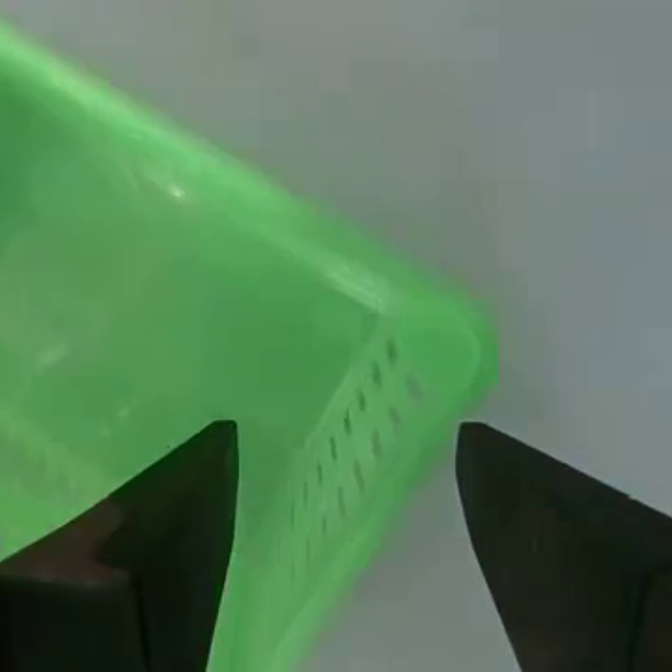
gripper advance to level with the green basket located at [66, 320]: 8.2 centimeters
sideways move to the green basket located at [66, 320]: Left by 8.2 centimeters
